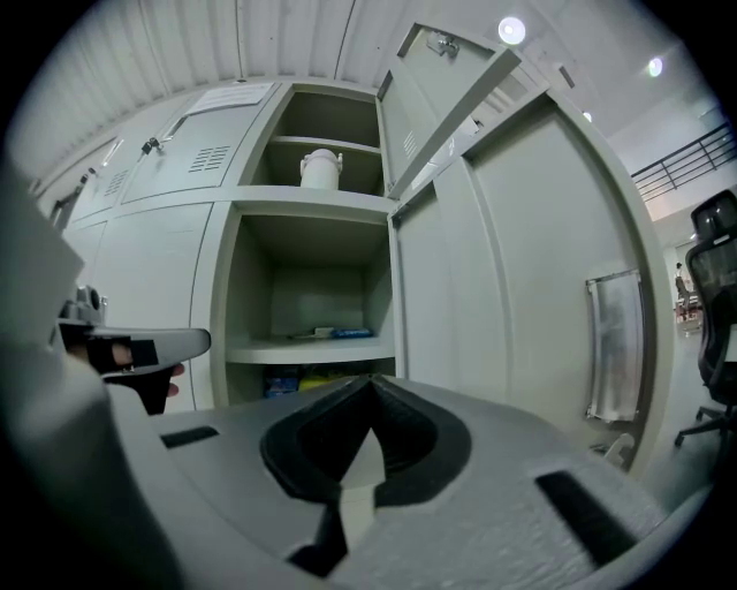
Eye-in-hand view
(1) What's the distance to the point at 273,309 from the camera position? Round it. Write numbers in words.
Solution: Fifty-five centimetres.
(2) Depth order question: does the point at 285,373 come after the point at 499,376 going away from the camera?
Solution: Yes.
(3) Could you estimate how far the point at 472,319 is from the camera? Round it. Write numbers in words.
Solution: Fourteen centimetres.
(4) Given the point at 309,376 and the point at 212,284, return the one closer to the camera.
Solution: The point at 212,284.
